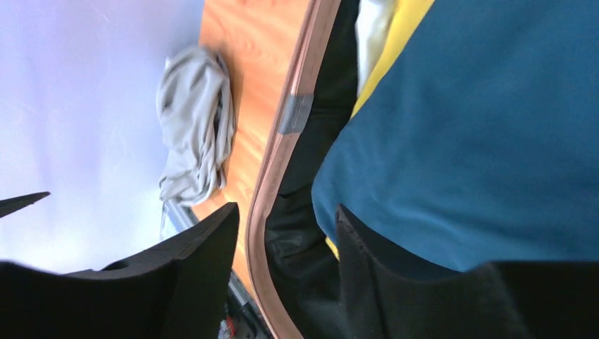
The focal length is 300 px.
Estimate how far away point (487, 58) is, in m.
0.14
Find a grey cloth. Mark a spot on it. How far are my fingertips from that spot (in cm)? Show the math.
Where the fingertips would meet: at (284, 207), depth ≈ 14.9 cm
Grey cloth: at (196, 116), depth ≈ 45.0 cm
Ahead = object depth − fingertip depth = 45.0 − 14.9 = 30.1 cm
Right of the fingertips ≈ -14.3 cm
Down from the fingertips ≈ -9.5 cm
Total distance = √(ahead² + right² + down²) = √(30.1² + (-14.3)² + (-9.5)²) = 34.7 cm
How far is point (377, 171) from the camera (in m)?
0.20
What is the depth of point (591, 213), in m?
0.13
